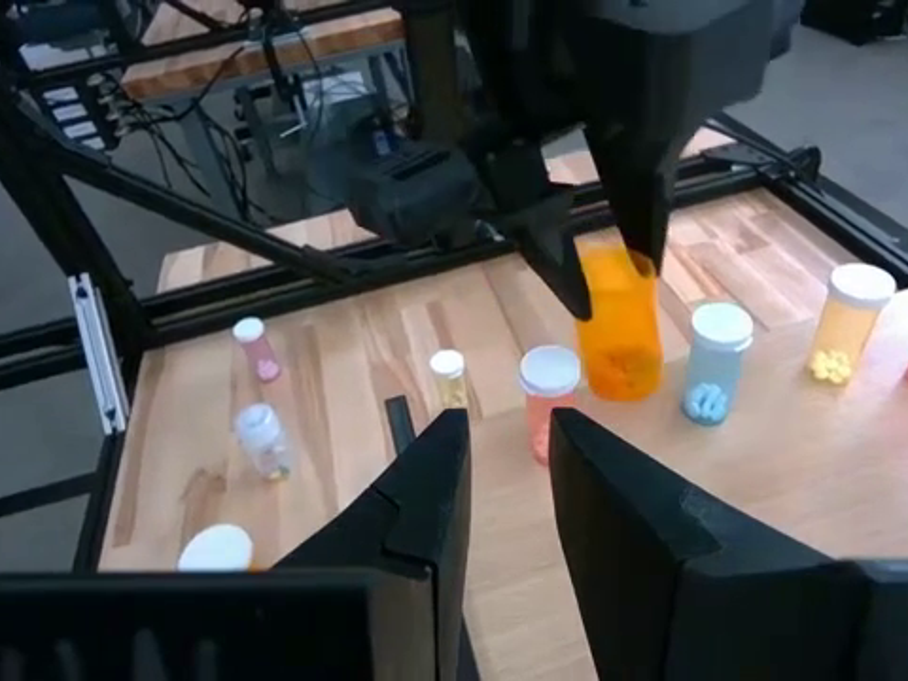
Operator: If you widened the canvas to add room next to the orange bottle located at x=615, y=337 on the side away from the yellow medicine bottle located at x=859, y=282, which edge would you extend, left or right?
Options: right | left
Robot: left
Operator: If a person has spotted the yellow medicine bottle located at x=859, y=282, is looking leftward in the picture the right advice for finding the blue bottle located at x=721, y=322?
Options: yes | no
Robot: yes
Operator: If the wrist camera were aimed at the white cap located at x=549, y=371, which way should it pan to aim at the blue bottle located at x=721, y=322, left or right?
Options: right | left
Robot: right
